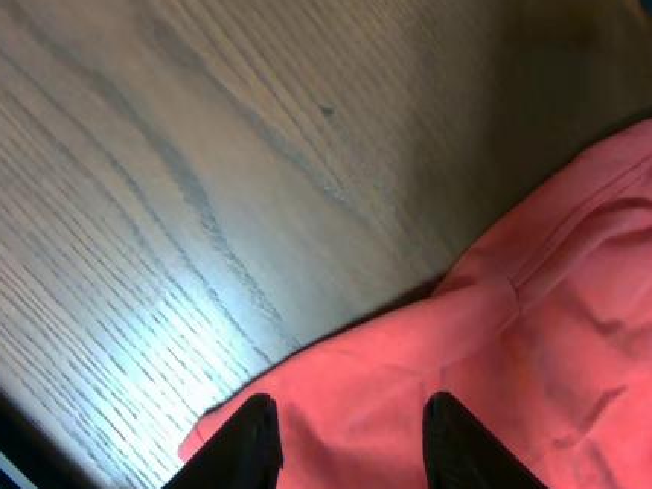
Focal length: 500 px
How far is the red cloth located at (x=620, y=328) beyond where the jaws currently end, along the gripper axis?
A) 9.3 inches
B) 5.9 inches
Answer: B
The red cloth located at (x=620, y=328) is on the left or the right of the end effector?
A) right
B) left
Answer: A
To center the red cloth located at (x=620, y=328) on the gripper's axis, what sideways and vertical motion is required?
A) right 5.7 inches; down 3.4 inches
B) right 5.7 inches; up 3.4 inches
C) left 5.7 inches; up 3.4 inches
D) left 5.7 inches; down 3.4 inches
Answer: A
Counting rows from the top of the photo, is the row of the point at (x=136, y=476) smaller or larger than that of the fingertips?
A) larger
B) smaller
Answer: A
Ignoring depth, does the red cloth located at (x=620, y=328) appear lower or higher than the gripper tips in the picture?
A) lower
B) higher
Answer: B
